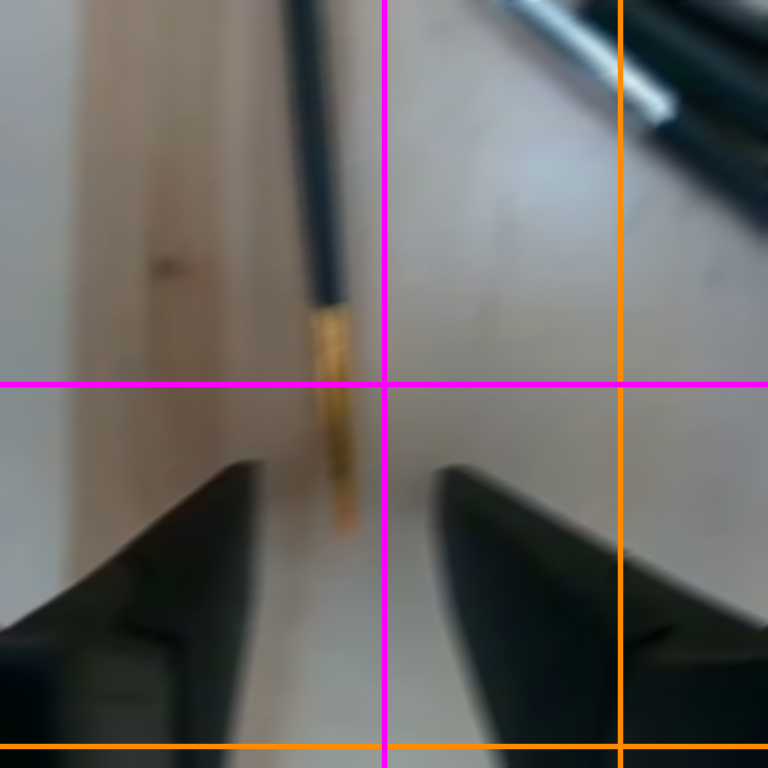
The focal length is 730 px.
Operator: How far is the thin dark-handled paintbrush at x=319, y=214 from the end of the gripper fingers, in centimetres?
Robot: 4
